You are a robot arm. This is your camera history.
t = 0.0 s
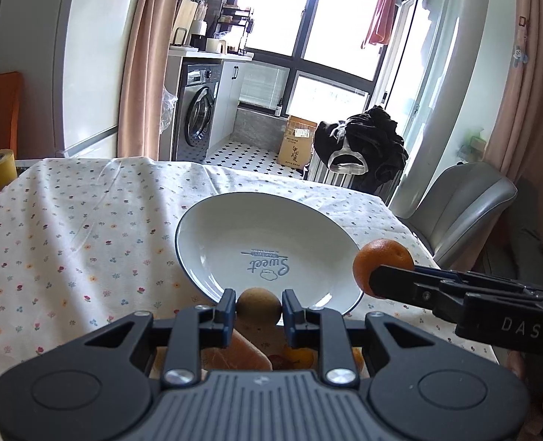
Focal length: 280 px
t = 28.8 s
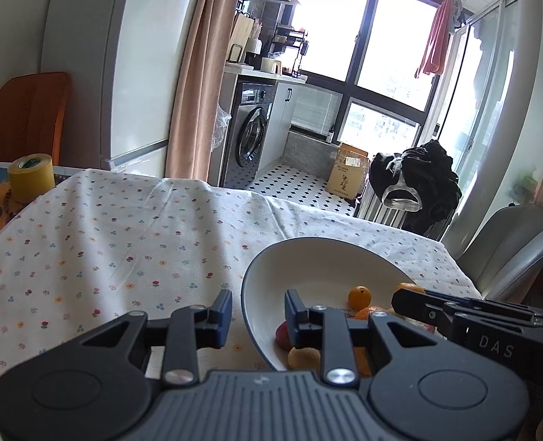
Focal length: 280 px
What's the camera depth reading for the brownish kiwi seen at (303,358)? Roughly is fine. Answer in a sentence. The estimated depth of the brownish kiwi seen at (303,358) from the camera is 8 in.
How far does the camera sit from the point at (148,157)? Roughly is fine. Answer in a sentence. The camera sees the point at (148,157) at a depth of 38 in.
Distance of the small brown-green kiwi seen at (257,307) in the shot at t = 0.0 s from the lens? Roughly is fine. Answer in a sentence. Measured from the camera, the small brown-green kiwi seen at (257,307) in the shot at t = 0.0 s is 5 in away.
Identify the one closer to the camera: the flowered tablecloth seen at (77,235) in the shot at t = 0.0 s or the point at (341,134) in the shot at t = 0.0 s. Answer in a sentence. Of the point at (341,134) in the shot at t = 0.0 s and the flowered tablecloth seen at (77,235) in the shot at t = 0.0 s, the one nearer the lens is the flowered tablecloth seen at (77,235) in the shot at t = 0.0 s.
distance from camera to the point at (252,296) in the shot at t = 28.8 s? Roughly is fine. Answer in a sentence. The depth of the point at (252,296) in the shot at t = 28.8 s is 9 in.
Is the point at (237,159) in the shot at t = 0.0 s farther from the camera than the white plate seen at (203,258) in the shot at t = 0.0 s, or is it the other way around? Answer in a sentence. Measured from the camera, the farther of the point at (237,159) in the shot at t = 0.0 s and the white plate seen at (203,258) in the shot at t = 0.0 s is the point at (237,159) in the shot at t = 0.0 s.
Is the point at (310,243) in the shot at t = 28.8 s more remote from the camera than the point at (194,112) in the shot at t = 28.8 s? Nope.
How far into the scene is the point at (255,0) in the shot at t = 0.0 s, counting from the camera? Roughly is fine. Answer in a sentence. Relative to the camera, the point at (255,0) in the shot at t = 0.0 s sits at a depth of 85 in.
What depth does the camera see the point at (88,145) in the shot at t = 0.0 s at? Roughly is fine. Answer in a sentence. The camera is separated from the point at (88,145) in the shot at t = 0.0 s by 33 in.
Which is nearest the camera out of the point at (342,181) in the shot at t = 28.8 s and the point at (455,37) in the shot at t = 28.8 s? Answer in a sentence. Between the point at (342,181) in the shot at t = 28.8 s and the point at (455,37) in the shot at t = 28.8 s, the one more in the foreground is the point at (455,37) in the shot at t = 28.8 s.
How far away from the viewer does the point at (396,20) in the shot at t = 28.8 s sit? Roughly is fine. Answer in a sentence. As far as I can tell, the point at (396,20) in the shot at t = 28.8 s is 75 in from the camera.
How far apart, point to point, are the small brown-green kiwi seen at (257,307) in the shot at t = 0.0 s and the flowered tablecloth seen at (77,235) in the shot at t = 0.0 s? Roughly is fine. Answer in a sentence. Between the small brown-green kiwi seen at (257,307) in the shot at t = 0.0 s and the flowered tablecloth seen at (77,235) in the shot at t = 0.0 s, the distance is 10 in.
